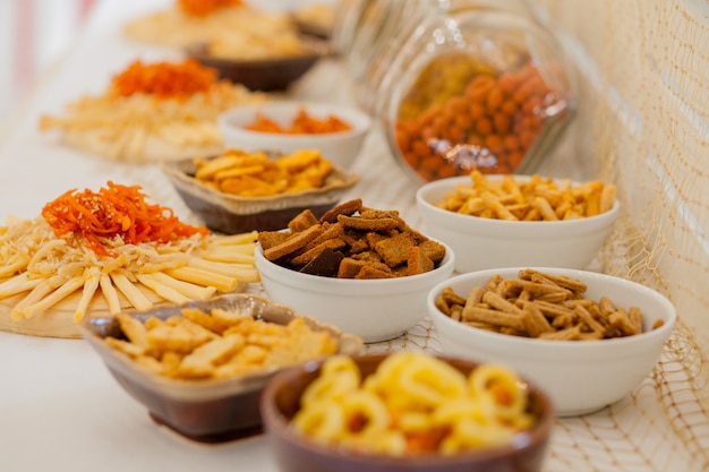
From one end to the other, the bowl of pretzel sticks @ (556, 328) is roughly 13.9 cm.
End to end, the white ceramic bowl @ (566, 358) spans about 12.7 cm.
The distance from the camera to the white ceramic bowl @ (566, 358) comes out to 84.2 cm.
